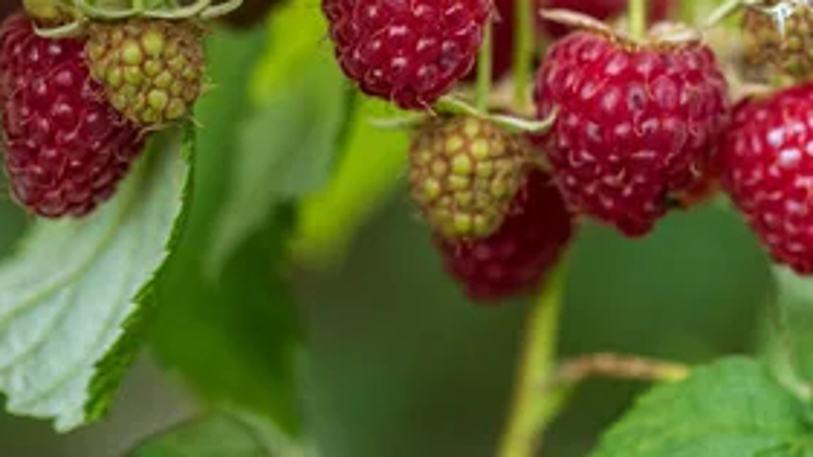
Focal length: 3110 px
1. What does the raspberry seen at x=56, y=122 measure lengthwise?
That's around 21 millimetres.
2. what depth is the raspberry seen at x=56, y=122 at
Approximately 311 millimetres.
